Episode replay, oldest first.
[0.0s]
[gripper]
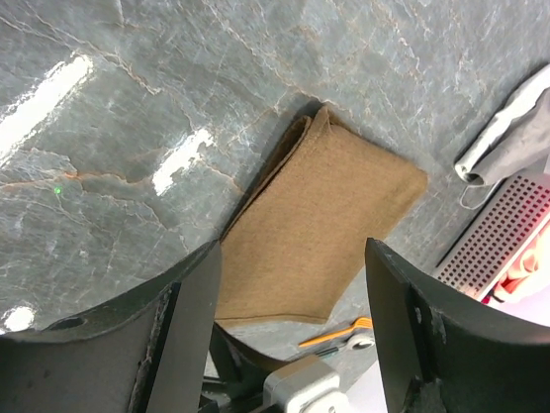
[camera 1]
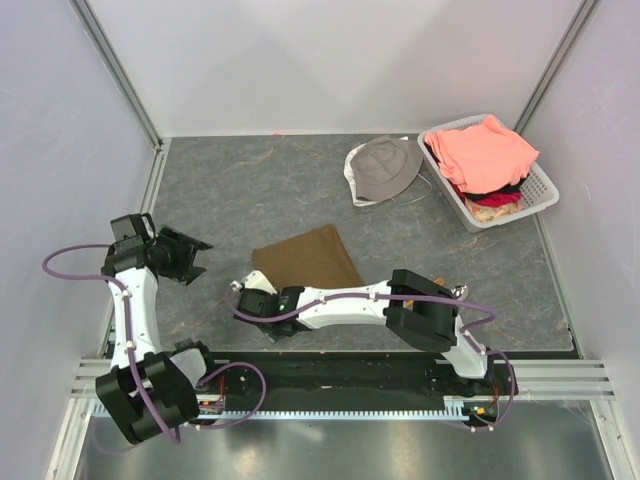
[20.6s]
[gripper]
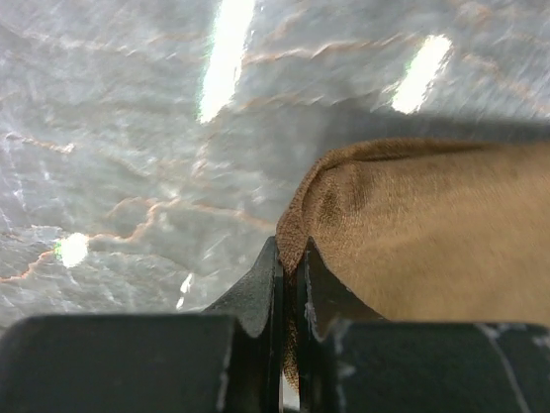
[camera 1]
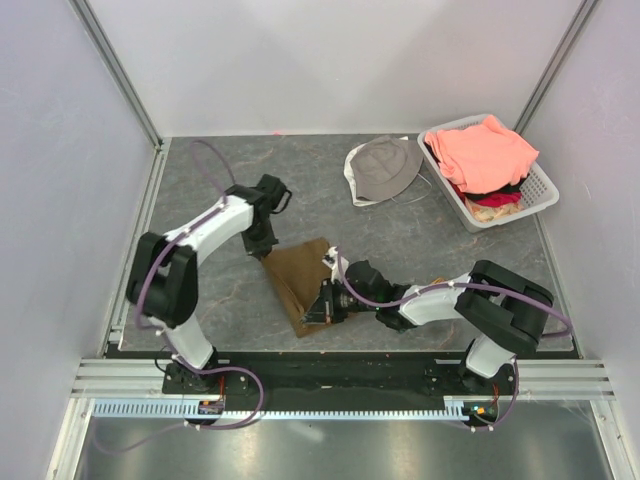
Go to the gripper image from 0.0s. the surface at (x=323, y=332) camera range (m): 0.598
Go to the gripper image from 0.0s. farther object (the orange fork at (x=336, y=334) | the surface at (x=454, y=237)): surface at (x=454, y=237)
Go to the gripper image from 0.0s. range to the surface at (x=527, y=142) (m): 0.536
